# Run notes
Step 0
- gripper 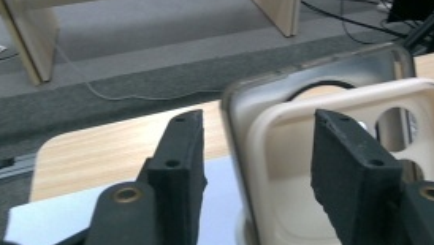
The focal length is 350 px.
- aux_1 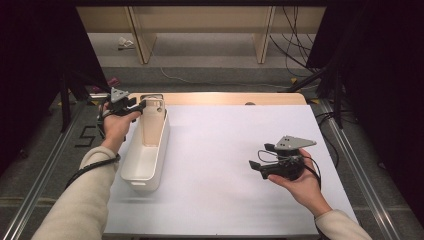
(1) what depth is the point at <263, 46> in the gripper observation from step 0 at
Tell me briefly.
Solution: The depth is 170.4 cm.
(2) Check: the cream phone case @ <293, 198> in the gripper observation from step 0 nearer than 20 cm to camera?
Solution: Yes.
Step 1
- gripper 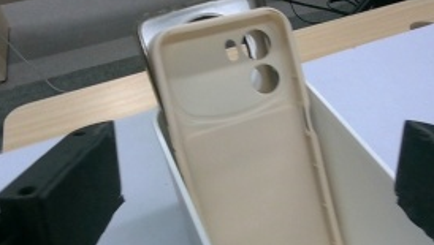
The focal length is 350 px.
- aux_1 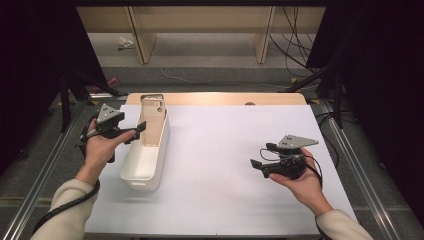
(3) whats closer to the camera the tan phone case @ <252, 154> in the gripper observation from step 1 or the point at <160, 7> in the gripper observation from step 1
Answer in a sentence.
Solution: It's the tan phone case @ <252, 154> in the gripper observation from step 1.
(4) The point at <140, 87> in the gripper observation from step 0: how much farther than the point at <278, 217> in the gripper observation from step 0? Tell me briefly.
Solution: It's 139.3 cm farther away.
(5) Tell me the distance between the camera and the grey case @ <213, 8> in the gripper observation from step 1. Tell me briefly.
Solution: That's 19.8 cm.
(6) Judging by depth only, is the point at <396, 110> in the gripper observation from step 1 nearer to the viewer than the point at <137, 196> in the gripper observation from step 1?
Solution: No.
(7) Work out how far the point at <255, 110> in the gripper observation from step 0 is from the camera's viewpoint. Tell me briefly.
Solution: 11.5 cm, roughly.
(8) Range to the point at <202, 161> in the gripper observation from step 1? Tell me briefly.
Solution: Roughly 19.5 cm.
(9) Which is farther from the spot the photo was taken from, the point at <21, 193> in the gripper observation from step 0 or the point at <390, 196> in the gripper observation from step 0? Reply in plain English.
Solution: Probably the point at <21, 193> in the gripper observation from step 0.
